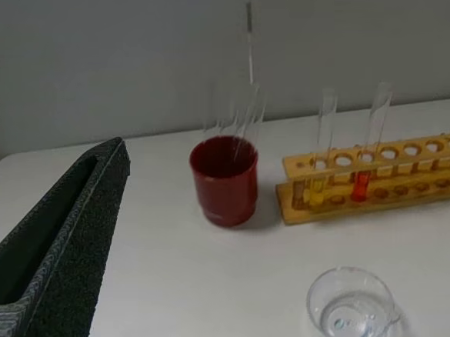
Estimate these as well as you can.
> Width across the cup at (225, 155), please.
0.072 m.
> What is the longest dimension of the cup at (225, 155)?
0.112 m.
